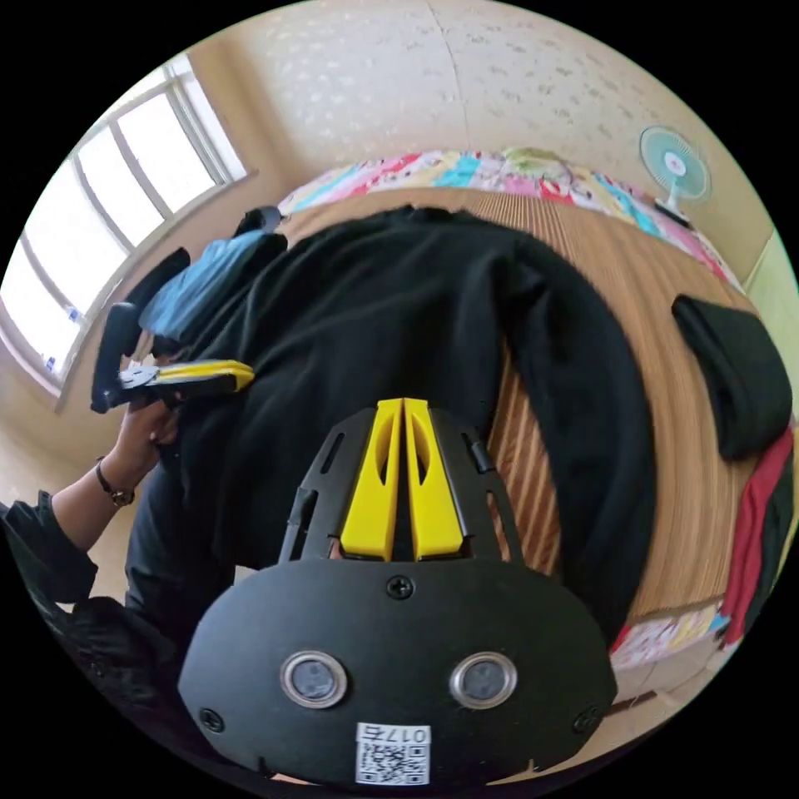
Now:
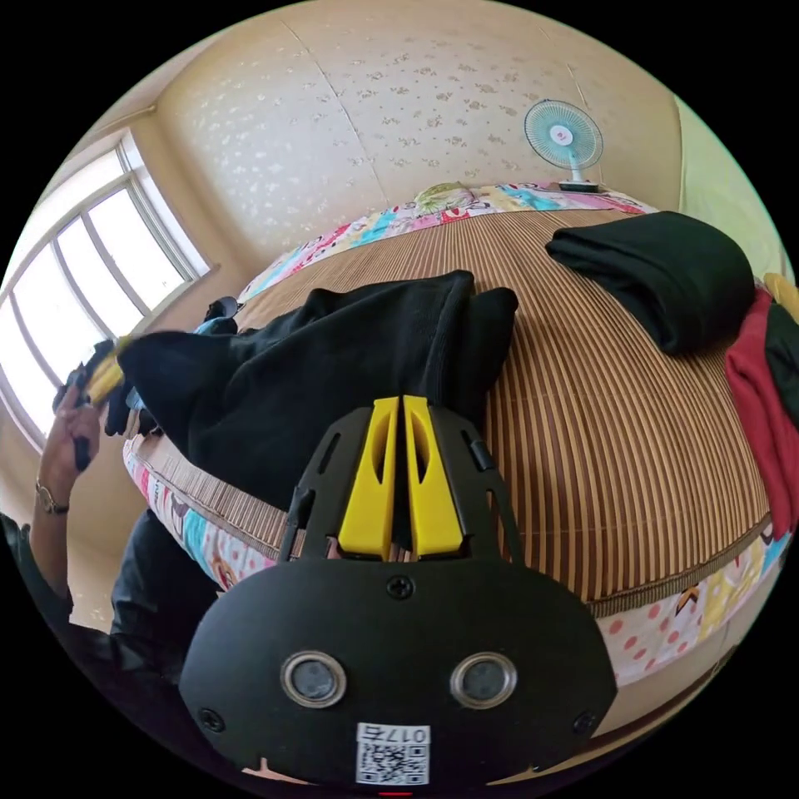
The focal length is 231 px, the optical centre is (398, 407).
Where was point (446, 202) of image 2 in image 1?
[543, 171]
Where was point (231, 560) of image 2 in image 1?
hidden
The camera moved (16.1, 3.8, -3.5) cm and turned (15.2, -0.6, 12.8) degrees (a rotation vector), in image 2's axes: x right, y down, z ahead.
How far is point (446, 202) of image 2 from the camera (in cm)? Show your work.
In image 1: (543, 171)
Lens distortion: too large to triangulate
Estimated depth ≈ 77.6 cm
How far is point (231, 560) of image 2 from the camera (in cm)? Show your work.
In image 1: hidden, so can't triangulate
Estimated depth ≈ 16.2 cm
